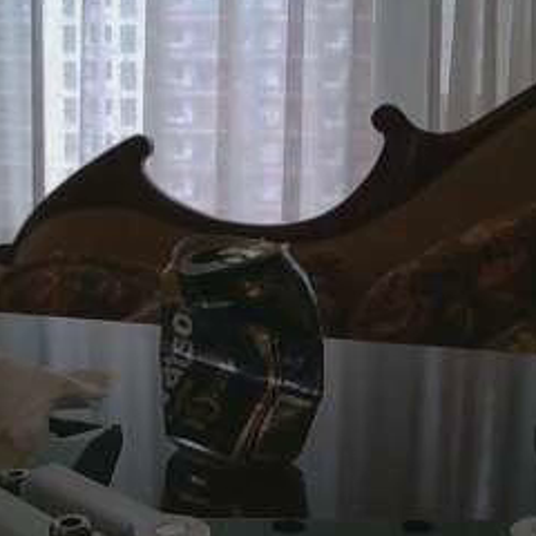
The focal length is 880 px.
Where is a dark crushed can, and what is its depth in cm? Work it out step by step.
Pixel: (242, 347)
Opposite edges: (242, 240), (242, 463)
Span in the image = 463 - 240 = 223 px
Actual span ≈ 9.6 cm
Distance from the camera = focal length * actual span / span in the image = 880 * 9.6 / 223 = 37.9 cm
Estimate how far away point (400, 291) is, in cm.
154.8
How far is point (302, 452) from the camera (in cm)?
40.8
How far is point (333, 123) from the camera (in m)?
2.388
